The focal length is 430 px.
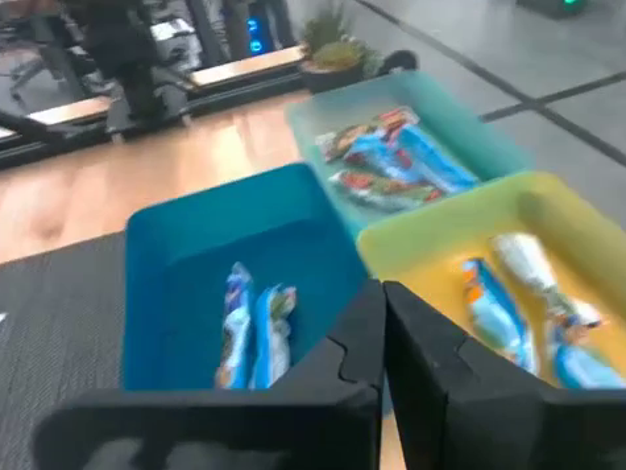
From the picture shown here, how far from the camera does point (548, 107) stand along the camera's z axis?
2.067 m

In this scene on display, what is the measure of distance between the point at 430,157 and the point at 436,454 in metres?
0.412

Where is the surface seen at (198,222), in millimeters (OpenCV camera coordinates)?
(-116, -13, 447)

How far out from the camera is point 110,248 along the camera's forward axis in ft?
1.643

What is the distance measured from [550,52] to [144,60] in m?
2.687

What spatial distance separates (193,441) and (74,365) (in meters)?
0.421

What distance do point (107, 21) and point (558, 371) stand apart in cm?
64.4

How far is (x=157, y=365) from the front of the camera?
0.356m

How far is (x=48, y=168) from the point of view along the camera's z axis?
2.146 ft

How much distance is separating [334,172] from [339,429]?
502 mm

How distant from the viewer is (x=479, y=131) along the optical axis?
45.0 cm

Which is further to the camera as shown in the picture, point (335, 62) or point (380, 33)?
point (380, 33)

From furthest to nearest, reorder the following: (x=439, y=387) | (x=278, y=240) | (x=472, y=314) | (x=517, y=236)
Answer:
(x=278, y=240) > (x=517, y=236) > (x=472, y=314) > (x=439, y=387)

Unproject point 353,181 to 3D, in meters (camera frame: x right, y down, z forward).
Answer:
(0.050, -0.063, 0.505)

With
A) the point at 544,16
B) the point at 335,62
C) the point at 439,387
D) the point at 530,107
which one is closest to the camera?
the point at 439,387

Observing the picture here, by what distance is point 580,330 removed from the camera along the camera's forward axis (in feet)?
0.961

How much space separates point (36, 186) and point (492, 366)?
0.701m

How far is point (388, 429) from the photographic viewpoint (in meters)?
0.303

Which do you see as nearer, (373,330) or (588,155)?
(373,330)

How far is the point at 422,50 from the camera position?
2775 millimetres

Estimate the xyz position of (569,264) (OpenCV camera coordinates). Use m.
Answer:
(0.226, 0.026, 0.357)

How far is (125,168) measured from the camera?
24.46 inches

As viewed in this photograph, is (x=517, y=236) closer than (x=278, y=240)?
Yes
